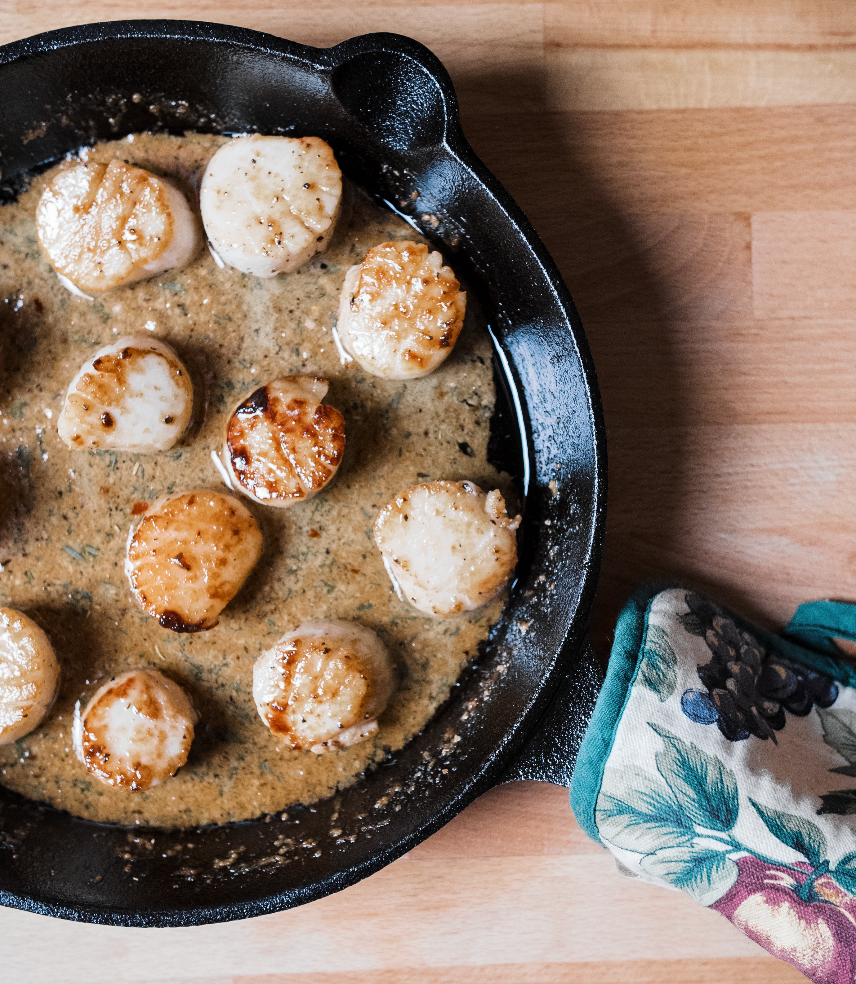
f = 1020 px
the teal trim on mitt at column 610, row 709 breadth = 8 millimeters
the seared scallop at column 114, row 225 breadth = 39 millimeters
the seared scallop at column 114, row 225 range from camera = 309 millimeters
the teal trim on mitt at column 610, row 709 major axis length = 72 millimeters
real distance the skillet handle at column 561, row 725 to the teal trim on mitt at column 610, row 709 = 16 millimeters
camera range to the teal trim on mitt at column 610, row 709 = 298 millimeters
